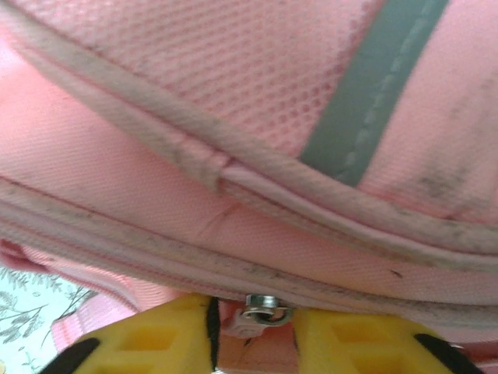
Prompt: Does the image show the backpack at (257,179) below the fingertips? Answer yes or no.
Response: no

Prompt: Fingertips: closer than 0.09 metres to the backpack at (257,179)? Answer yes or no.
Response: yes

